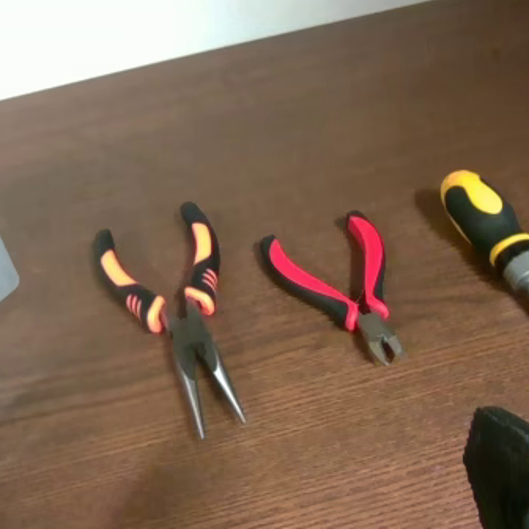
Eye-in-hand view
Suppose the gripper grabbed at its current spot and missed the red-and-black handle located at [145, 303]; from the camera's view, was the miss to the right or left of the red-and-black handle?
Answer:
right
If this photo were rotated 90 degrees counterclockwise, would the red-and-black handle end up nearer the bottom or top?
Answer:
bottom
